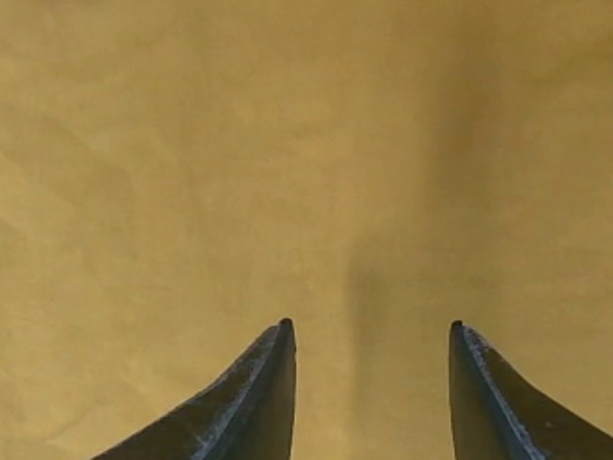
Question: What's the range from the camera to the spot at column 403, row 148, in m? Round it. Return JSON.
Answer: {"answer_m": 0.18}

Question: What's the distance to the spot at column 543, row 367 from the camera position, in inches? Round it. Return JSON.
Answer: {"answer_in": 7}

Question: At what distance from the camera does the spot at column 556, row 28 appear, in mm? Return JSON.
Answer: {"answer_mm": 174}

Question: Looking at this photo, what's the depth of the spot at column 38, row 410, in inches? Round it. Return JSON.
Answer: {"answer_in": 8}

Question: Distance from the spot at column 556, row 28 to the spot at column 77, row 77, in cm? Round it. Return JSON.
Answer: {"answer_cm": 12}

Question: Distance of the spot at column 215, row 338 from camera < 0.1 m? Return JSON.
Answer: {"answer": false}

